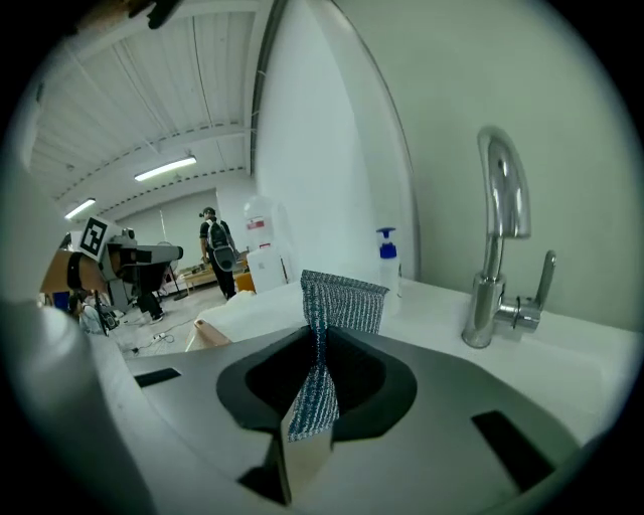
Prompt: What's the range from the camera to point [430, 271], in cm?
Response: ~40.2 cm

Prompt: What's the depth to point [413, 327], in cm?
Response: ~23.2 cm

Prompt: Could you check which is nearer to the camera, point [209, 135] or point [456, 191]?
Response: Point [456, 191]

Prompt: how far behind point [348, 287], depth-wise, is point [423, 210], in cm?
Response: ~26.7 cm

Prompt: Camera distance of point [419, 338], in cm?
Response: ~20.7 cm

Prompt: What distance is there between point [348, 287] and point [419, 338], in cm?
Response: ~20.2 cm

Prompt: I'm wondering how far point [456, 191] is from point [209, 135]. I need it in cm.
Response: ~302.4 cm

